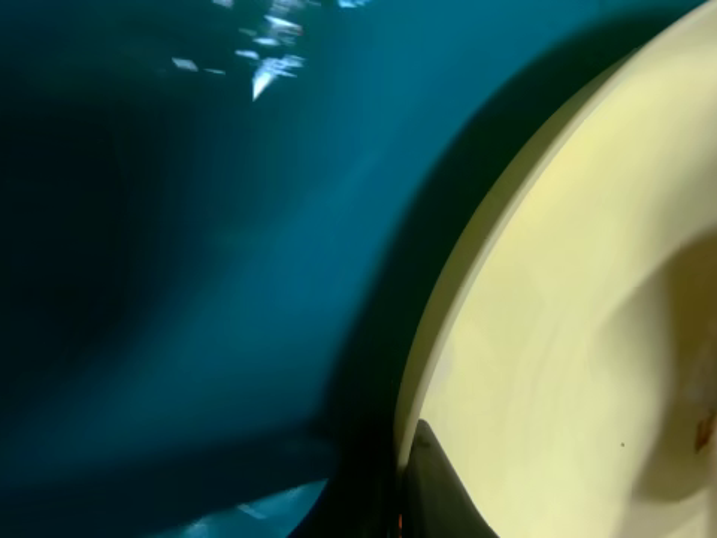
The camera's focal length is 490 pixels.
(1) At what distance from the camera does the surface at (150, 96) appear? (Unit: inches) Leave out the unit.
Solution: 2.7
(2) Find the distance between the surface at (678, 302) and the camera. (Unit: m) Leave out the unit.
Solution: 0.122
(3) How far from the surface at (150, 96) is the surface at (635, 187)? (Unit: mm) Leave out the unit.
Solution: 99
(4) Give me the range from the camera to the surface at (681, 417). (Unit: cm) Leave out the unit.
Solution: 12.9
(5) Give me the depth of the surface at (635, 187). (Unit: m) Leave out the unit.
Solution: 0.106
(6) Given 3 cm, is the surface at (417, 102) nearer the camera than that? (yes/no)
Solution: no
